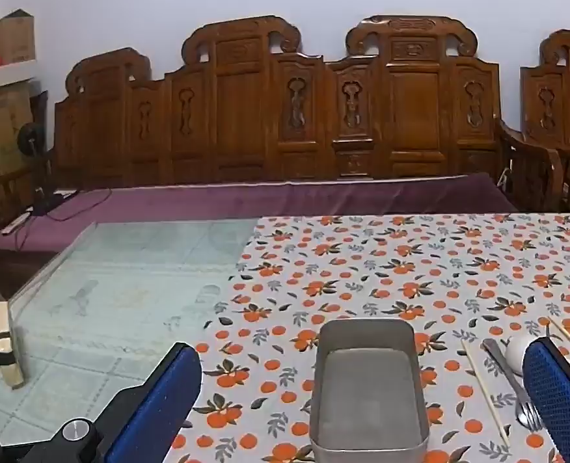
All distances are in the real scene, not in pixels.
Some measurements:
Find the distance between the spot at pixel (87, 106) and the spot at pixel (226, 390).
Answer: 1.752 meters
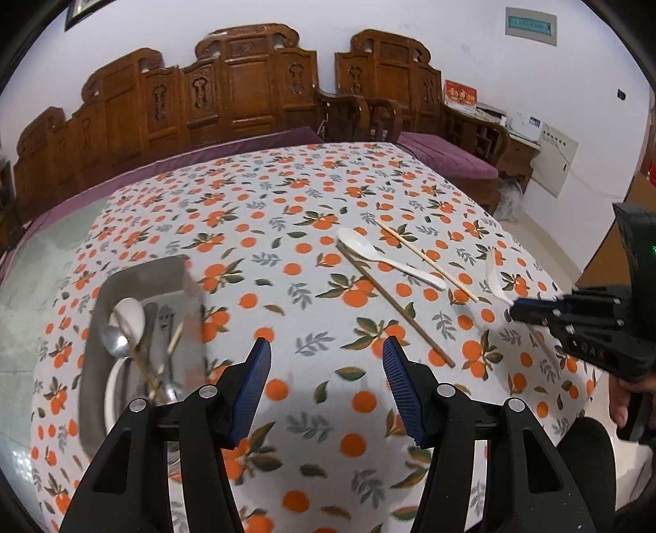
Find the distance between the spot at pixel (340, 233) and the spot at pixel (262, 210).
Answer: 0.152 meters
